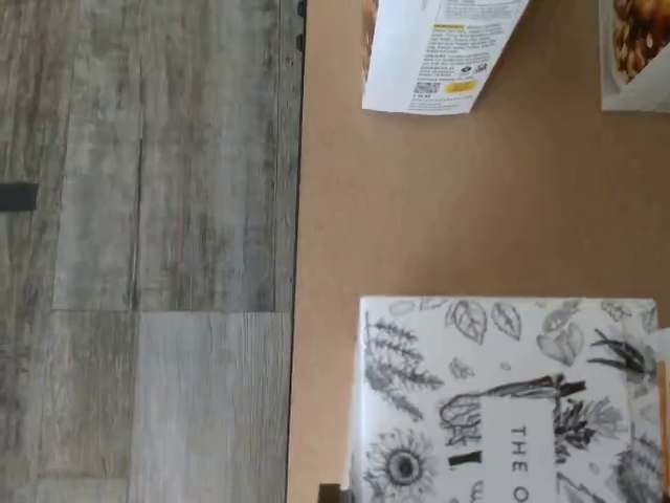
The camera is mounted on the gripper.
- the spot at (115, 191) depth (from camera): 40 cm.
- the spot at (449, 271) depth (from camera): 32 cm.
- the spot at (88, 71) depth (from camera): 42 cm.
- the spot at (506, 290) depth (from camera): 32 cm.
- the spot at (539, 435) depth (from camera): 13 cm.
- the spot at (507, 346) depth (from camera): 13 cm.
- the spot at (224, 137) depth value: 41 cm.
